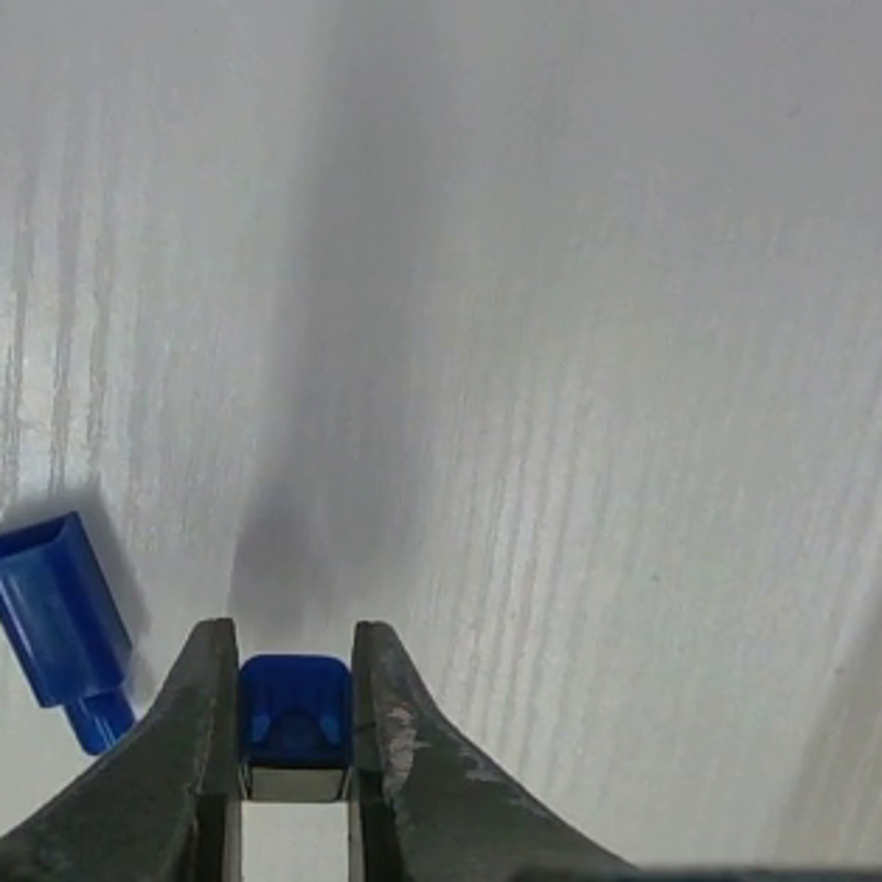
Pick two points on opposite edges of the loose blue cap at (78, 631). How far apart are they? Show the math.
True size: about 1.5 cm
Edge pixels: (17, 656), (119, 615)
Size in pixels = sqrt((119 - 17)^2 + (656 - 615)^2) = 110 px
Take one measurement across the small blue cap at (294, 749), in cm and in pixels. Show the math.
True size: about 1.7 cm
Edge pixels: (294, 655), (294, 801)
Size in pixels = 801 - 655 = 146 px
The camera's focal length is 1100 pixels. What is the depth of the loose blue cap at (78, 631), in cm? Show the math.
Distance = focal length * true size / size in pixels = 1100 * 1.5 / 110 = 15.0 cm
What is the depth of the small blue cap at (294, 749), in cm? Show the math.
Distance = focal length * true size / size in pixels = 1100 * 1.7 / 146 = 12.8 cm
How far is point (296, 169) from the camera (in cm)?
13.6
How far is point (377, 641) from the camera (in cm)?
13.2
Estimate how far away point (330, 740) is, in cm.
12.2
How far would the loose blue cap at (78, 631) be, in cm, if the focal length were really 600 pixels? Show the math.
Distance = focal length * true size / size in pixels = 600 * 1.5 / 110 = 8.2 cm
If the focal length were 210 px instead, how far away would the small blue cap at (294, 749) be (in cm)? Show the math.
Distance = focal length * true size / size in pixels = 210 * 1.7 / 146 = 2.4 cm
